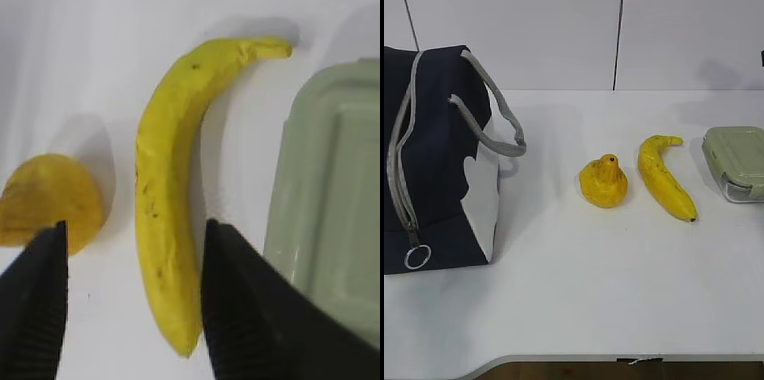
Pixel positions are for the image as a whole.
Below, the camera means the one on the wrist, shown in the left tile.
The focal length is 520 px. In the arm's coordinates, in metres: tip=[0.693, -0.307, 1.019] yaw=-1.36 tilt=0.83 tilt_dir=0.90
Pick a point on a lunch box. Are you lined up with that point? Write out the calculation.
Lunch box: pixel (374, 260)
Spot straight below the gripper: (306, 249)
Gap right in the picture ≈ 0.029 m
Gap up in the picture ≈ -0.005 m
Picture right, in the arm's axes = (cos(yaw), sin(yaw)) = (cos(-1.36), sin(-1.36)) = (0.209, -0.978)
Picture up, in the arm's axes = (-sin(yaw), cos(yaw)) = (0.978, 0.209)
Move = gap right × picture right + gap up × picture up = 0.029 × (0.209, -0.978) + (-0.005) × (0.978, 0.209) = (0.001, -0.029) m
Goal = tip + move = (0.693, -0.307) + (0.001, -0.029) = (0.694, -0.336) m
Length of the move = √(0.001² + (-0.029)²) = 0.029 m
Lined up (within 0.02 m)? 0.029 ≥ 0.02, so no
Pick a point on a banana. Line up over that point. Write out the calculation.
Banana: pixel (175, 195)
Spot straight below the gripper: (306, 249)
Gap right in the picture ≈ -0.086 m
Gap up in the picture ≈ 0.032 m
Picture right, in the arm's axes = (cos(yaw), sin(yaw)) = (cos(-1.36), sin(-1.36)) = (0.209, -0.978)
Picture up, in the arm's axes = (-sin(yaw), cos(yaw)) = (0.978, 0.209)
Move = gap right × picture right + gap up × picture up = -0.086 × (0.209, -0.978) + 0.032 × (0.978, 0.209) = (0.013, 0.091) m
Goal = tip + move = (0.693, -0.307) + (0.013, 0.091) = (0.706, -0.216) m
Length of the move = √(0.013² + 0.091²) = 0.092 m
Already lined up (within 0.02 m)? 0.092 ≥ 0.02, so no
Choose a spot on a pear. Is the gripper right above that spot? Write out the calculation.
Pear: pixel (46, 204)
Spot straight below the gripper: (306, 249)
Gap right in the picture ≈ -0.170 m
Gap up in the picture ≈ 0.028 m
Picture right, in the arm's axes = (cos(yaw), sin(yaw)) = (cos(-1.36), sin(-1.36)) = (0.209, -0.978)
Picture up, in the arm's axes = (-sin(yaw), cos(yaw)) = (0.978, 0.209)
Move = gap right × picture right + gap up × picture up = -0.170 × (0.209, -0.978) + 0.028 × (0.978, 0.209) = (-0.008, 0.172) m
Goal = tip + move = (0.693, -0.307) + (-0.008, 0.172) = (0.685, -0.135) m
Length of the move = √((-0.008)² + 0.172²) = 0.172 m
Lined up (within 0.02 m)? 0.172 ≥ 0.02, so no
